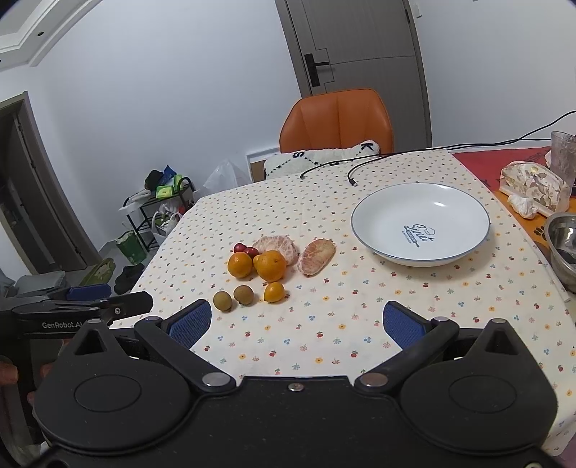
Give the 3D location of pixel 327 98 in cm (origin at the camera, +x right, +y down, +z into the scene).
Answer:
(13.0, -57.8, 100.8)

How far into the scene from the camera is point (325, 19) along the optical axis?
130.2 centimetres

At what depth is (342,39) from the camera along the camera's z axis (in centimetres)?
137.4

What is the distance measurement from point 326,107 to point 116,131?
179.9cm

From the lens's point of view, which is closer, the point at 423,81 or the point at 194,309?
the point at 194,309

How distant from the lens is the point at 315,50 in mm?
1433

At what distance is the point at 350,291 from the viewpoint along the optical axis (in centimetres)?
32.3

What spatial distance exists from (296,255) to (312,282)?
59 mm

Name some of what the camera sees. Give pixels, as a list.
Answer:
- steel bowl (562, 244)

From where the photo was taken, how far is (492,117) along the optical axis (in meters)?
0.879

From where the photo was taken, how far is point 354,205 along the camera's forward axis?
49.0 centimetres

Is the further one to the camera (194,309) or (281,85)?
(281,85)

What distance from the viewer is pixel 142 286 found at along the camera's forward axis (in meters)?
0.445

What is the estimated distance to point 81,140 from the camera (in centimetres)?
174.6

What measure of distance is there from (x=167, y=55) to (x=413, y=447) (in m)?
2.151

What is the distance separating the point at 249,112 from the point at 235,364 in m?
1.768

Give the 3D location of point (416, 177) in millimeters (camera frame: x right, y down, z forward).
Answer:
(256, -129, 527)

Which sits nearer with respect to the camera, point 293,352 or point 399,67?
point 293,352
